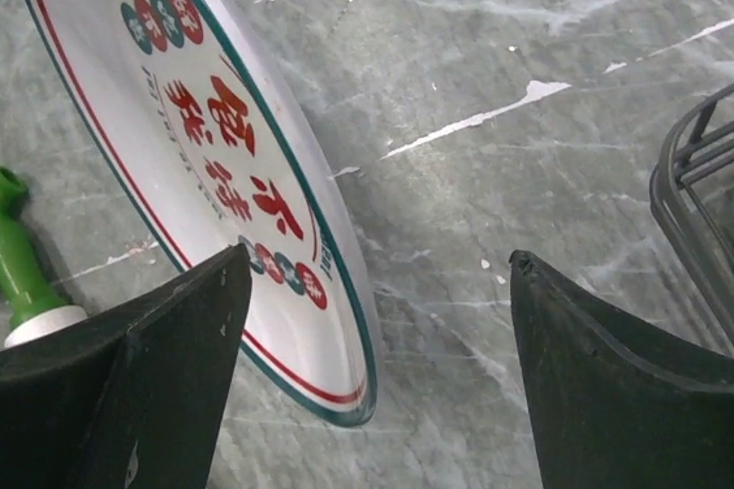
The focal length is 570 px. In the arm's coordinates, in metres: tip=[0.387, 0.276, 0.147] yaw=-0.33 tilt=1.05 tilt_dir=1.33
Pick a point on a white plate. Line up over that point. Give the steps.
White plate: pixel (175, 85)
Spot straight below the gripper: (376, 264)
Error right in the image ≈ -0.075 m
Error up in the image ≈ 0.062 m
Image right, in the arm's axes = (cos(yaw), sin(yaw)) = (cos(-0.33), sin(-0.33)) = (0.946, -0.324)
Image up, in the arm's axes = (-sin(yaw), cos(yaw)) = (0.324, 0.946)
Move = error right · image right + error up · image up = -0.075 · (0.946, -0.324) + 0.062 · (0.324, 0.946) = (-0.051, 0.083) m
New position = tip + move = (0.387, 0.276) + (-0.051, 0.083) = (0.336, 0.359) m
Distance to move = √((-0.051)² + 0.083²) = 0.097 m
Already lined up (within 0.02 m)? 0.097 ≥ 0.02, so no
